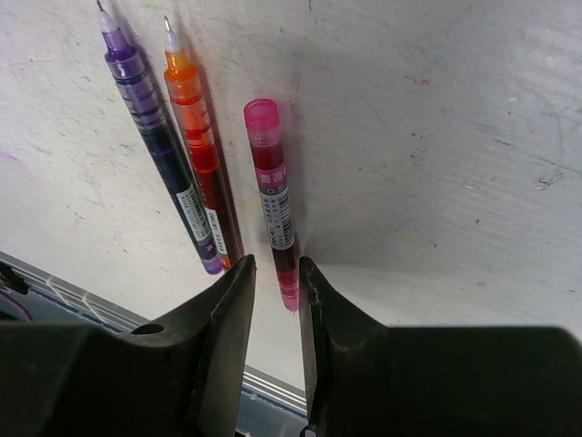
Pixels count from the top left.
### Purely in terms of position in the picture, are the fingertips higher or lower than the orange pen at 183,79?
In the picture, the fingertips appear lower than the orange pen at 183,79.

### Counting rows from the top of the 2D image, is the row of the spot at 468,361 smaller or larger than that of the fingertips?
The row number is larger for the spot at 468,361.

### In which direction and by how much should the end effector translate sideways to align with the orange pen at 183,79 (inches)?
Maybe 1in to the left.

